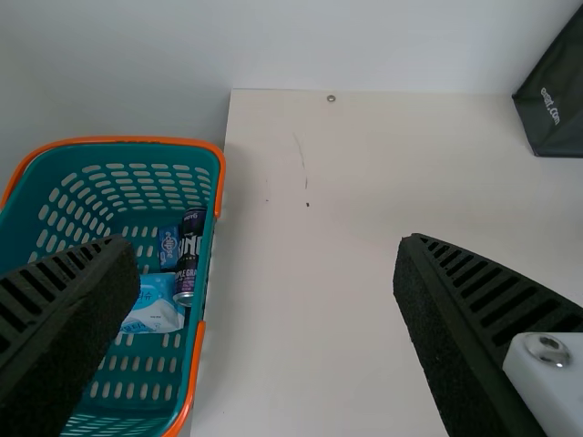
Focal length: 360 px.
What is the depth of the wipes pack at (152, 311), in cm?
54.0
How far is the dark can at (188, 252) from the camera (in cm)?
58.3
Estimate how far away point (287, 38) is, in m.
0.520
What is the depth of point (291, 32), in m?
0.511
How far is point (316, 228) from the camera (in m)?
0.488
